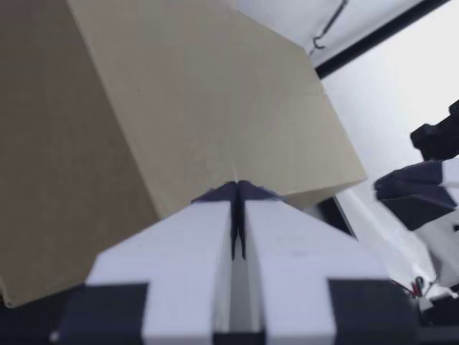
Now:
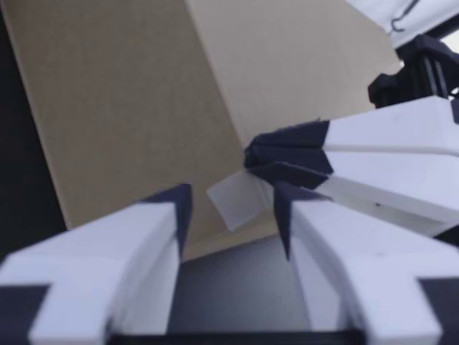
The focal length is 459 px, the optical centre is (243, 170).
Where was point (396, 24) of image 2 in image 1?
[317, 41]
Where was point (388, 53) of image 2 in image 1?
[306, 71]
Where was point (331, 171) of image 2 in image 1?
moved
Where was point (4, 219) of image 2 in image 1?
out of view
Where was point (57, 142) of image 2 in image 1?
out of view
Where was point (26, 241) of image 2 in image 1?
out of view
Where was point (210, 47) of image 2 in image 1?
[107, 80]
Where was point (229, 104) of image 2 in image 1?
[124, 130]
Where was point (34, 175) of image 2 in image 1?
out of view
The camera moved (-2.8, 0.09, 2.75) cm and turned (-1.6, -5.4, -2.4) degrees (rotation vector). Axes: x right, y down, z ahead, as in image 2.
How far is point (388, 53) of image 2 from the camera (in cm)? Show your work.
Match in image 1: (306, 71)
Lens distortion: small
Corrected for the turn = (306, 71) rotated by (1.6, 5.4, 2.4) degrees = (356, 59)
Disparity in x = 356 - 388 = -32 px
Pixels from centre = 356 - 243 = 113 px
Depth = (focal length · move right - pixels from centre · move ahead) / disparity = (459 · (-2.8) - 113 · 2.75) / (-32) = (-1285.2 - 310.75) / (-32) = -1595.95 / (-32) = 49.9 cm
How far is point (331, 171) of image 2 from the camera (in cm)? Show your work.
Match in image 1: it moved, so can't triangulate
Depth ≈ 15.7 cm
